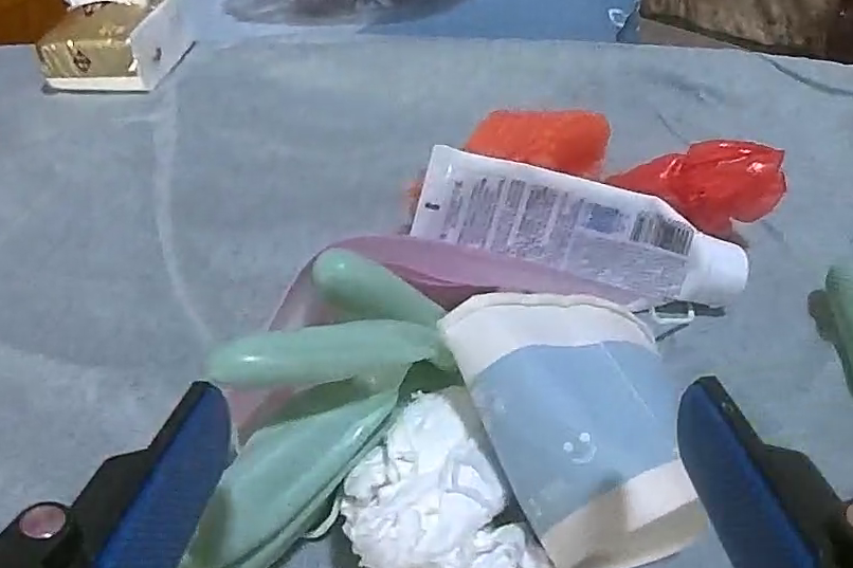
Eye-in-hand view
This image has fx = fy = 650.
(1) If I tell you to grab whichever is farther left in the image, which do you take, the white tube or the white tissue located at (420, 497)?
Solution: The white tissue
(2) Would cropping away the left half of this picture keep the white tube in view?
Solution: Yes
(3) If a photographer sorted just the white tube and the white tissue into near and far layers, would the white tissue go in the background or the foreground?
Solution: The foreground
